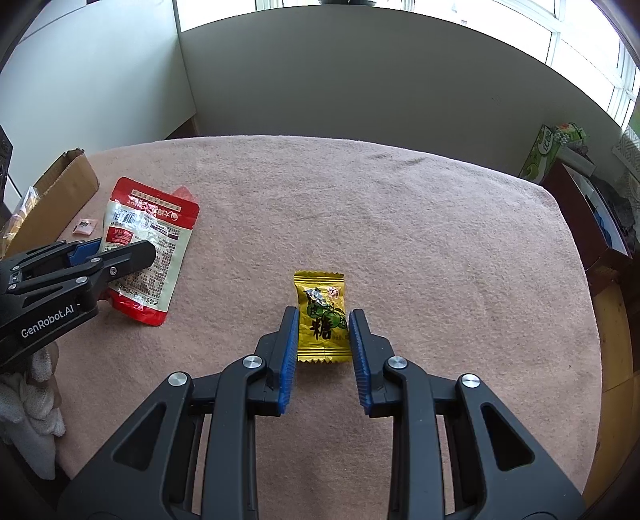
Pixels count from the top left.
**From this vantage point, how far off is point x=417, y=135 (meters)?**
0.602 meters

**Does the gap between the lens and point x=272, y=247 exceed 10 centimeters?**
yes

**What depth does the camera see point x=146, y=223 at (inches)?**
5.7 inches

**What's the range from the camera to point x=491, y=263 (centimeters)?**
15.2 centimeters

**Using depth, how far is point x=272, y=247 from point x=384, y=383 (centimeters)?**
11.8 centimeters

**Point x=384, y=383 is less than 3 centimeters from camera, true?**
no

